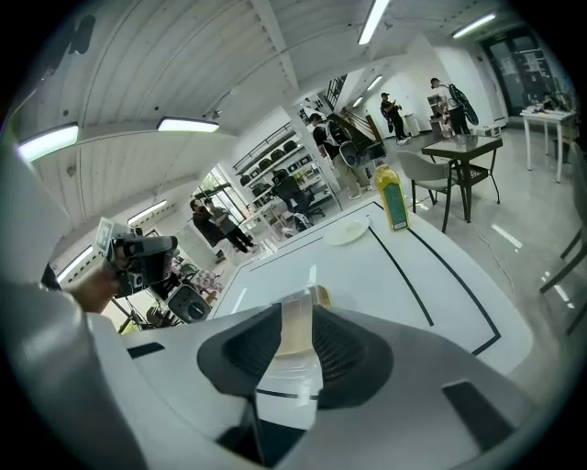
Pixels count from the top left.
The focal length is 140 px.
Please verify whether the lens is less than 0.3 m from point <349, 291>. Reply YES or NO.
YES
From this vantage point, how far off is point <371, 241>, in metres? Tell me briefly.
I'd estimate 0.32 m.
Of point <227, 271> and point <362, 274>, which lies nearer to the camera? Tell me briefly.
Point <362, 274> is in front.
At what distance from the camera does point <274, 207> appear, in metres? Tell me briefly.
Point <274, 207> sits about 3.19 m away.
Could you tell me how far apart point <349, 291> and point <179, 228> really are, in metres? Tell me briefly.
Roughly 5.86 m.
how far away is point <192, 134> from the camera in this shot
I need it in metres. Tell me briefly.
Estimated at 2.04 m.
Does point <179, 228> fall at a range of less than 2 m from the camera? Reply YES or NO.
NO
